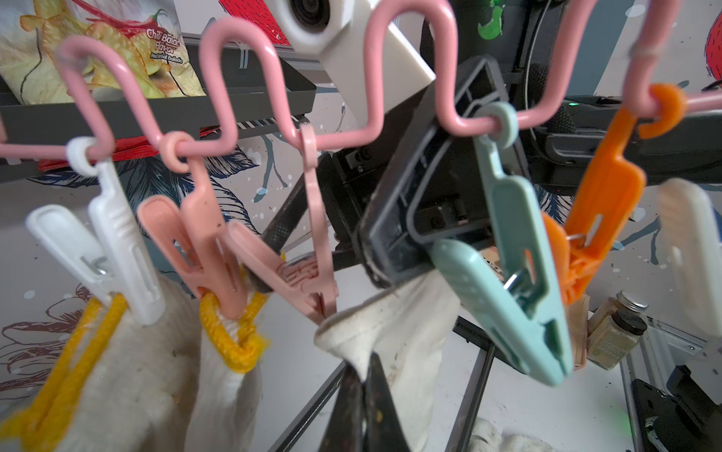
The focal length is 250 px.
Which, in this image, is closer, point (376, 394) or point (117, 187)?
point (376, 394)

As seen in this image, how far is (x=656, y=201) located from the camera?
526 millimetres

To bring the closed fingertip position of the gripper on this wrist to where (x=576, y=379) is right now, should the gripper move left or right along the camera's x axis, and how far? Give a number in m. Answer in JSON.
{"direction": "right", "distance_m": 0.391}

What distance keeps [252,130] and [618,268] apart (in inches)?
32.81

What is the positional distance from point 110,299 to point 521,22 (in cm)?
24.7

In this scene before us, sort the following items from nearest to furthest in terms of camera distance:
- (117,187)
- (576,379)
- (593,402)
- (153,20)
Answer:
(117,187) → (153,20) → (593,402) → (576,379)

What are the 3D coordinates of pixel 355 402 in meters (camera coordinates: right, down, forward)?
(-0.001, 0.048, 0.071)

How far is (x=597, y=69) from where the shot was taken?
507 mm

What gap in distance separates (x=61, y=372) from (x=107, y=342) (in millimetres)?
18

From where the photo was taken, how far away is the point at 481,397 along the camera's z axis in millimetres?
405

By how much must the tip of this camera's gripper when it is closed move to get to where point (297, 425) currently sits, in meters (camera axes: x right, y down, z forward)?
(-0.087, 0.218, 0.259)

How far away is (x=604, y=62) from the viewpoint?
19.59 inches

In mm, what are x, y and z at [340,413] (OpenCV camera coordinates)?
(-5, 48, 68)

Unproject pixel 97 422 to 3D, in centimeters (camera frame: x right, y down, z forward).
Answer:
(-10.7, 7.7, 10.3)

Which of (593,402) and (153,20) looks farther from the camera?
(593,402)

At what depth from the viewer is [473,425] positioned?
1.219 ft

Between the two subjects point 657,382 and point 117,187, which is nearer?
point 117,187

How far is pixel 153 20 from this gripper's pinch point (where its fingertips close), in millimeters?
356

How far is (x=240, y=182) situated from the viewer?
56.2 cm

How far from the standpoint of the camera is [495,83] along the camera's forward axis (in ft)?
0.270

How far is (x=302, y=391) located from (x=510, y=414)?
32.9 centimetres

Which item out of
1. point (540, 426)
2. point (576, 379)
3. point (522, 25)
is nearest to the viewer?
point (522, 25)

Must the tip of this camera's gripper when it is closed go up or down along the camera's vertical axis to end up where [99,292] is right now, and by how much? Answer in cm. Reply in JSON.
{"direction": "up", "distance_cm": 2.2}

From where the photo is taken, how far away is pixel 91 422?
0.102m

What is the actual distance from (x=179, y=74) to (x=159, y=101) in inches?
3.04

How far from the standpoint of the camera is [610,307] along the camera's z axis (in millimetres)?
488
